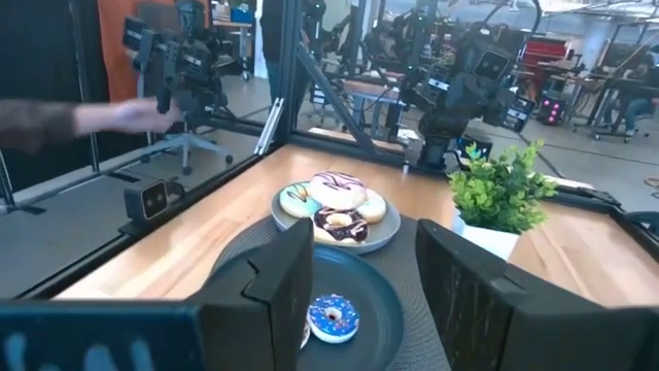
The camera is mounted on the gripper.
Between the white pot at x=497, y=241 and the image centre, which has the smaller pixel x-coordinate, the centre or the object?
the centre
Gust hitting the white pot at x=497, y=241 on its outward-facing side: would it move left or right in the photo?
left
